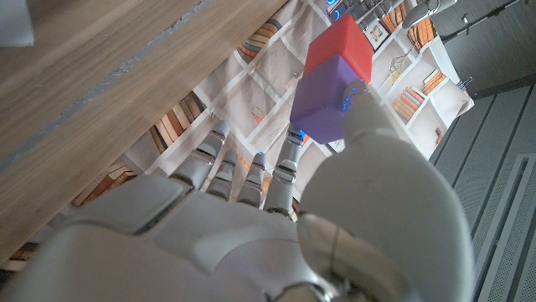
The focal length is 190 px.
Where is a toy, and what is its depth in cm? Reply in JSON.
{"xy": [332, 80], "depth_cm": 12.3}
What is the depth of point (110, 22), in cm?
21.3
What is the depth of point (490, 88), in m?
1.545
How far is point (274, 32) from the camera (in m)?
0.625
